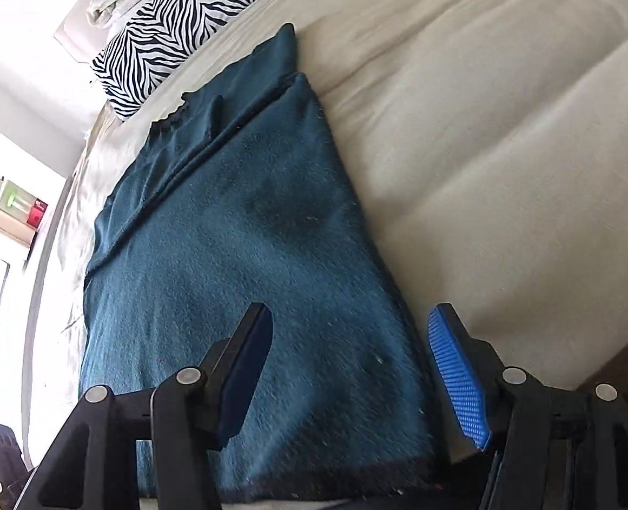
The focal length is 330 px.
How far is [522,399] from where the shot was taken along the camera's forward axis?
0.062 meters

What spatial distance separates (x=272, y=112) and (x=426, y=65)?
0.143 meters

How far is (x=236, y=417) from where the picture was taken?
7.8 cm

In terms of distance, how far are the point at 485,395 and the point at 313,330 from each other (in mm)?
121

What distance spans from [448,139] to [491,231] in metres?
0.066

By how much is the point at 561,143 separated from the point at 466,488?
6.72 inches

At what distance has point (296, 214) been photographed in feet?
0.723

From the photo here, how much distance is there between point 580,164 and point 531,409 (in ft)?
0.425

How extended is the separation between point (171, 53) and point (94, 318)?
72.1cm

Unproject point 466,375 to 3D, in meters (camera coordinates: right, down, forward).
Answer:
(0.038, 0.032, 0.077)

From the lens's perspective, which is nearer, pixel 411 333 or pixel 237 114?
pixel 411 333

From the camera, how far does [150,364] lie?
0.264 metres

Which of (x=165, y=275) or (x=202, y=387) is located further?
(x=165, y=275)

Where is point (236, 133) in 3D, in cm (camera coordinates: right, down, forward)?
(-7.8, -11.8, 31.3)

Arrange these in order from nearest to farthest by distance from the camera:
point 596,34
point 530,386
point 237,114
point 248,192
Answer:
point 530,386 < point 596,34 < point 248,192 < point 237,114

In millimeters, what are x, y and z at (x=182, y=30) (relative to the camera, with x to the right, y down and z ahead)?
(-372, -583, 704)

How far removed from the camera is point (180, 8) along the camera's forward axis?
0.680m

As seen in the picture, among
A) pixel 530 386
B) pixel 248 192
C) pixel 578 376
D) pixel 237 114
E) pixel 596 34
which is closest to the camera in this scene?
pixel 530 386

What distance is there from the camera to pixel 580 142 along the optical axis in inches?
4.89

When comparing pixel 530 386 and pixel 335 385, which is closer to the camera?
pixel 530 386

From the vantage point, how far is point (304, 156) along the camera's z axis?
240mm

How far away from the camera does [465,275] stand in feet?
0.471

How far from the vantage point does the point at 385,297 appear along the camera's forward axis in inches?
6.35
